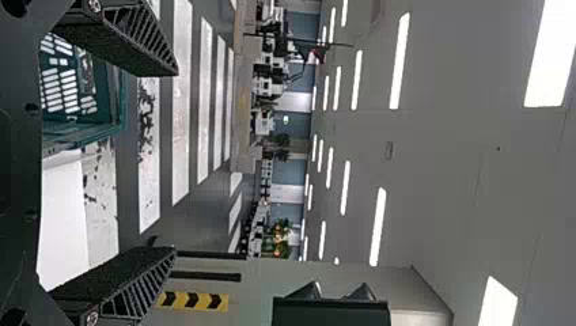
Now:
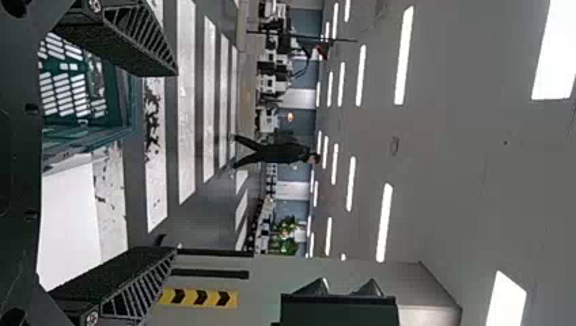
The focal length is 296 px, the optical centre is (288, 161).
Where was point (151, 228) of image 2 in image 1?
[143, 230]
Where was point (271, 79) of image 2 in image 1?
[267, 82]
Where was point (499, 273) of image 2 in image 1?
[490, 279]
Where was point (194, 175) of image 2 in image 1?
[188, 176]
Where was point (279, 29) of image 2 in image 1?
[275, 32]
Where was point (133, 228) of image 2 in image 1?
[125, 229]
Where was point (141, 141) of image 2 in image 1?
[135, 141]
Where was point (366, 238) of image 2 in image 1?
[359, 242]
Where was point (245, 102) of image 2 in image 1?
[240, 104]
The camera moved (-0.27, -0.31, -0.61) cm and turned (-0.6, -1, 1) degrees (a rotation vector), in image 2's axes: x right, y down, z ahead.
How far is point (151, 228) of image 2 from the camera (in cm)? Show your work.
Same point in image 1: (143, 230)
Lens distortion: small
With the camera's turn undone = (143, 230) rotated by (0.6, 1, -1) degrees = (151, 229)
Shift in y = 229 - 228 = 1 px, too small to triangulate
Estimated depth ≈ 259.4 cm
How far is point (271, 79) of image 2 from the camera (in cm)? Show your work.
Same point in image 1: (267, 82)
Lens distortion: small
With the camera's turn undone = (267, 82) rotated by (0.6, 1, -1) degrees = (271, 79)
Shift in x = 271 - 271 = 0 px, too small to triangulate
Estimated depth ≈ 895.9 cm
